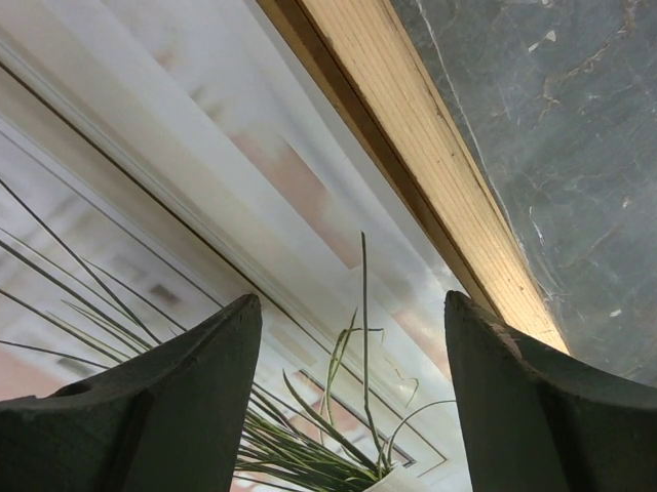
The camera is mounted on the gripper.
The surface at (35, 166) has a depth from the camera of 0.123 metres.
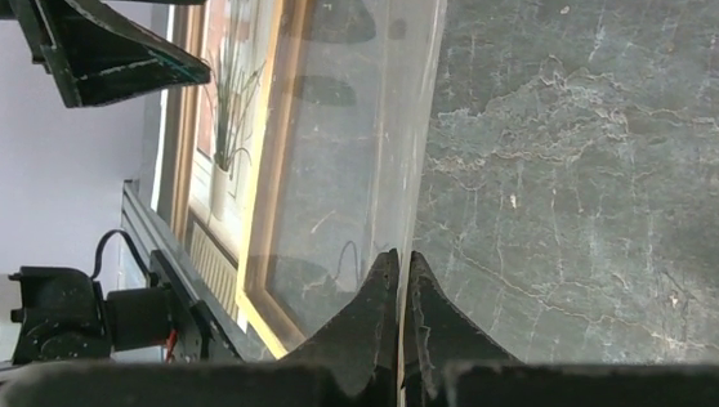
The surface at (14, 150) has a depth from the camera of 0.773 metres.
